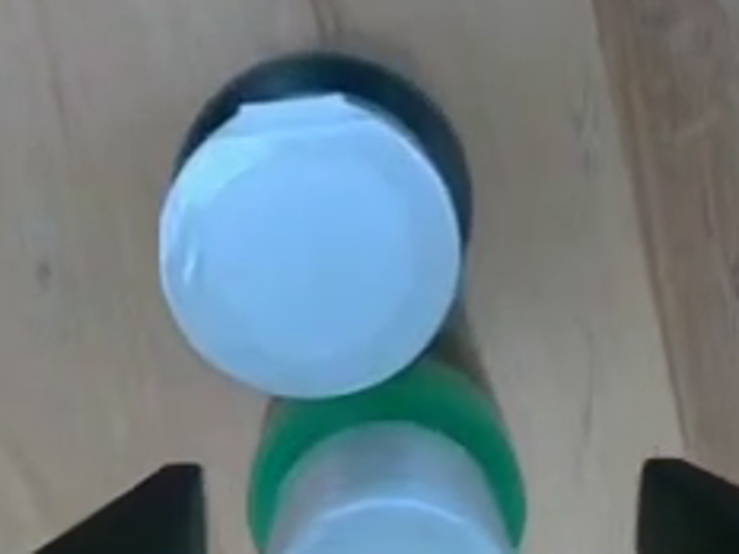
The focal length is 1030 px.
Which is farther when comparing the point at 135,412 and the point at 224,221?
the point at 135,412

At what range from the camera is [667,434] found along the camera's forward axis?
211 millimetres

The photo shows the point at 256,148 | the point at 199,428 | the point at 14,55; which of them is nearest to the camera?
the point at 256,148

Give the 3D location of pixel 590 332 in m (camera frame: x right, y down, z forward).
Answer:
(0.043, 0.011, 0.205)

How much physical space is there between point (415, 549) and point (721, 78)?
12.3 cm

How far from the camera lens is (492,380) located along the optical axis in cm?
20.7

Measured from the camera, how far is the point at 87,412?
20.6cm

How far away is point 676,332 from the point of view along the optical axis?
8.07 inches

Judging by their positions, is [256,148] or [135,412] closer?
[256,148]

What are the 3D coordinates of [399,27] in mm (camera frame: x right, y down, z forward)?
(5, -45, 187)

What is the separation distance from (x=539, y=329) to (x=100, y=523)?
5.15 inches

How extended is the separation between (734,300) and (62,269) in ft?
0.429

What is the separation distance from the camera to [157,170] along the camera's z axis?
0.635ft

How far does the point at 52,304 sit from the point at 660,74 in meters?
0.123

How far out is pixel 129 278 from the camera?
0.653 ft

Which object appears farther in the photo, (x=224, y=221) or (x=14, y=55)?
(x=14, y=55)

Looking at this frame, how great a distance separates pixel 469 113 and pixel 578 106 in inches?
0.78

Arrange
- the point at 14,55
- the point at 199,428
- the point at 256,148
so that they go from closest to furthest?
the point at 256,148
the point at 14,55
the point at 199,428

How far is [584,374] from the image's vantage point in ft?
0.679

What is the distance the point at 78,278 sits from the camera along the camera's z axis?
0.199 meters

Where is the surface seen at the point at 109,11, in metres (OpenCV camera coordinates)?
(-0.047, -0.048, 0.185)

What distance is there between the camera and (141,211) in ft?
0.642

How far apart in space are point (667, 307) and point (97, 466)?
0.119 m
